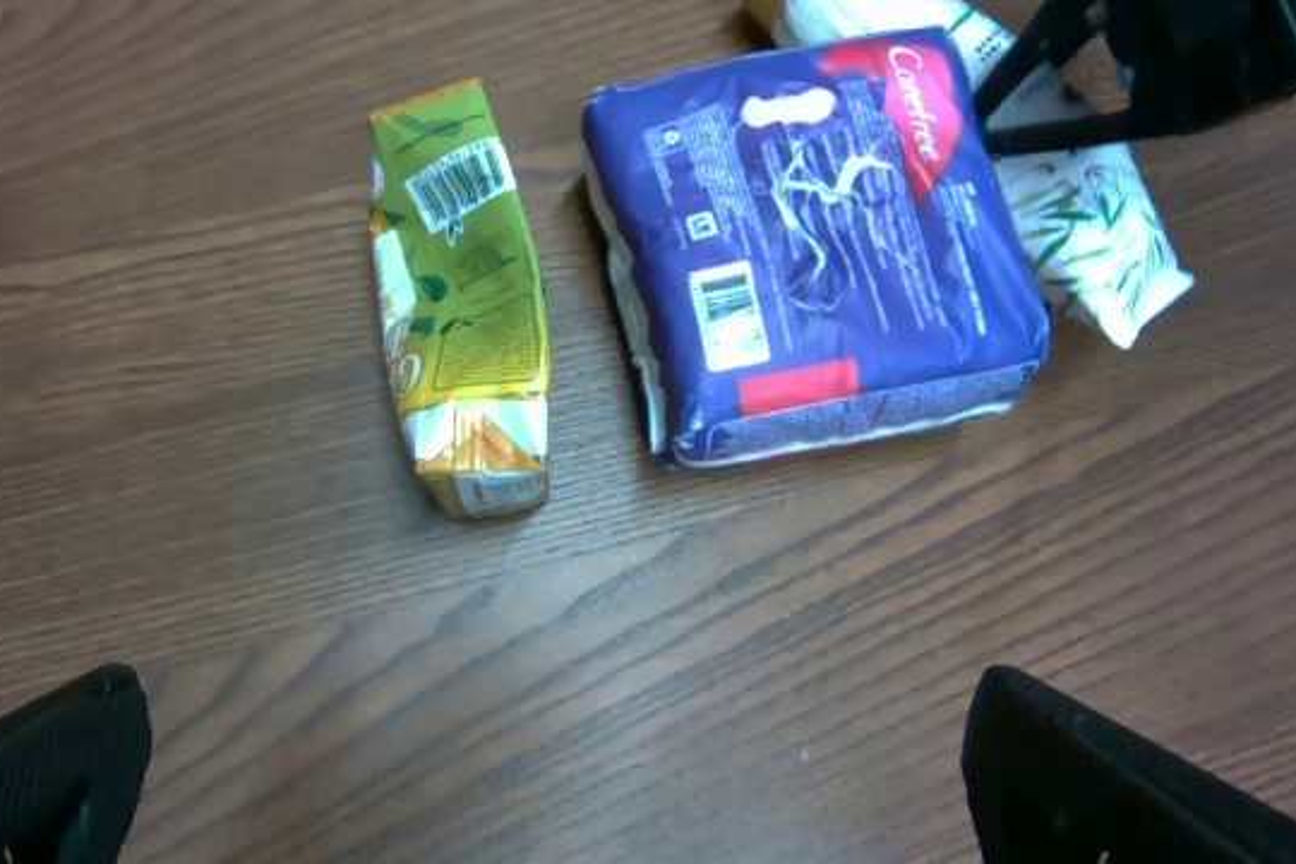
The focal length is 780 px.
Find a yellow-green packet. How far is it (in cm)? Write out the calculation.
Location: (457, 262)
Endpoints: (436, 93), (487, 514)
Size in the image = sqrt((487 - 436)^2 + (514 - 93)^2) = 424 px
True size: about 13.5 cm
Depth = focal length * true size / size in the image = 780 * 13.5 / 424 = 24.8 cm
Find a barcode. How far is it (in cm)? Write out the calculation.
Location: (469, 178)
Endpoints: (418, 208), (505, 156)
Size in the image = sqrt((505 - 418)^2 + (208 - 156)^2) = 101 px
True size: about 3.3 cm
Depth = focal length * true size / size in the image = 780 * 3.3 / 101 = 25.5 cm
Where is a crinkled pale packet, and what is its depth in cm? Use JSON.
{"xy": [1112, 277], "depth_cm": 26.5}
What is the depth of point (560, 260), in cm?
30.3
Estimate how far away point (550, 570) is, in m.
0.269
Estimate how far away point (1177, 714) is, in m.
0.266
